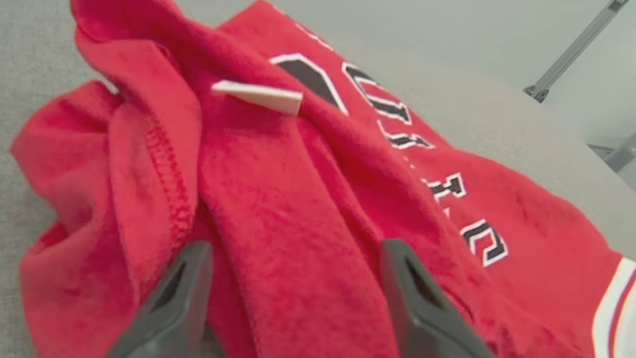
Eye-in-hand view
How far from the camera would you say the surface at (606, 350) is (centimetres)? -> I'd say 20.9 centimetres.
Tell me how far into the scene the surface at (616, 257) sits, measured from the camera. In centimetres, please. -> Depth: 26.8 centimetres.
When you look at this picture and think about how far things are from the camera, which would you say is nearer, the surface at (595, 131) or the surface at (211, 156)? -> It looks like the surface at (211, 156) is nearer.
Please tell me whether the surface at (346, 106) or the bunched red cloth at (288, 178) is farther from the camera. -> The farther one is the surface at (346, 106).
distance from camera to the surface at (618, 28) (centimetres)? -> Close to 113.9 centimetres.
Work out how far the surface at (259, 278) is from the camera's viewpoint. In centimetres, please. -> Close to 11.7 centimetres.
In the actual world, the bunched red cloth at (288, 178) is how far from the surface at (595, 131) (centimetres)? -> It comes to 169.6 centimetres.
